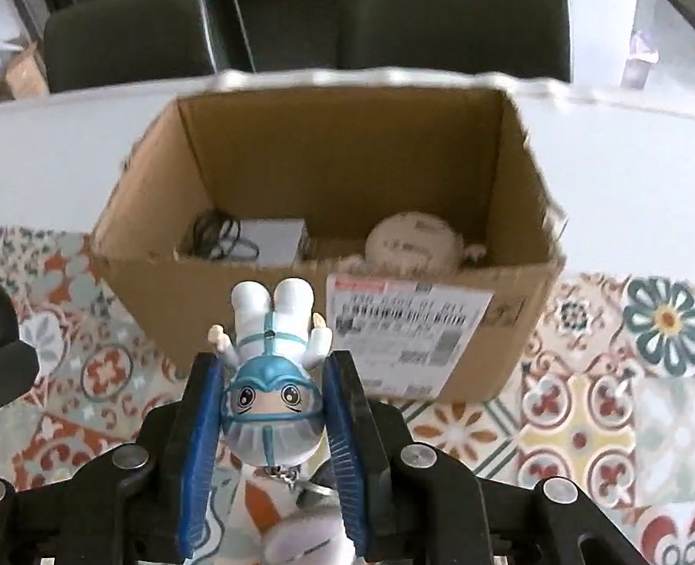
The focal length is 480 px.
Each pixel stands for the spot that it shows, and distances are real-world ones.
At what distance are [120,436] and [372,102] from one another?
308 mm

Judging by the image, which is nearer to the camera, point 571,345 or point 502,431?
point 502,431

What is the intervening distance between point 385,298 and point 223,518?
0.195m

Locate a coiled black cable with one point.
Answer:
(215,235)

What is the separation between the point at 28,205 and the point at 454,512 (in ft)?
2.014

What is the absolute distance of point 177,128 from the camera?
317 mm

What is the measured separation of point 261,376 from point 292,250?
0.884ft

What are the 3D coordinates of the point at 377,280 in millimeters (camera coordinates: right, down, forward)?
(13, -1, 210)

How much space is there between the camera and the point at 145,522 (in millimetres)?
65

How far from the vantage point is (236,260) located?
377mm

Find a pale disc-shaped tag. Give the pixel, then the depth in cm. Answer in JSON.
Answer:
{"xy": [308, 552], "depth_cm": 24.9}

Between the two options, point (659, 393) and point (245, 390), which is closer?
point (245, 390)

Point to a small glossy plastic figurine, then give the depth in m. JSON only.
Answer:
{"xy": [275, 386], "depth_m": 0.113}

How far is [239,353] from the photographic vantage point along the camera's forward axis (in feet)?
0.390

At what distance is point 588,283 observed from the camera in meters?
0.372

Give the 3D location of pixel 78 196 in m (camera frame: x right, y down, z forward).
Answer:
(-0.319, -0.100, 0.496)

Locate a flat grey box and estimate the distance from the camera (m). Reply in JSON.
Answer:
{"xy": [277, 239], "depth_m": 0.385}

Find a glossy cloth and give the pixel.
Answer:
(690, 393)

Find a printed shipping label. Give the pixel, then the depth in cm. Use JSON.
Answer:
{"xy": [408, 324], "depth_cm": 23.6}

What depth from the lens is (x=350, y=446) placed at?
0.287 ft

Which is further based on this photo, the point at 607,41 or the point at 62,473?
the point at 607,41

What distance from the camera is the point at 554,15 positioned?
0.605m

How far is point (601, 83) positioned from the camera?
1.349 m
